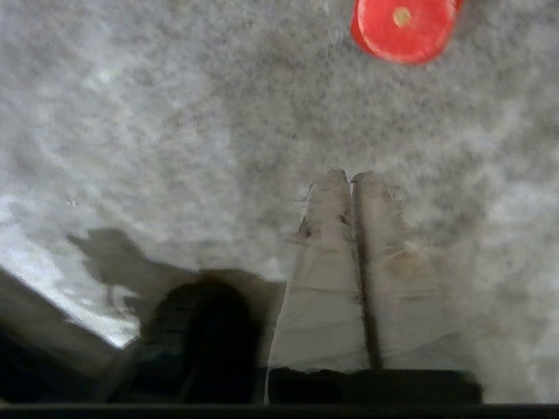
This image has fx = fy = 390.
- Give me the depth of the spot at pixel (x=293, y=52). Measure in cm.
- 27.0 centimeters.
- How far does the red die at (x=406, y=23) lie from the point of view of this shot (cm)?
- 18.8 centimeters.
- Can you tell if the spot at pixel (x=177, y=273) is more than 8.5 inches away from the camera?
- Yep.
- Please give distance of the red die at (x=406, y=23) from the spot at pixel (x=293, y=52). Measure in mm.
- 99 millimeters.
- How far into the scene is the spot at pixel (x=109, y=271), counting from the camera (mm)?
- 557 millimeters.
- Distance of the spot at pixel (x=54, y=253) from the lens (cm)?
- 56.8 centimeters.
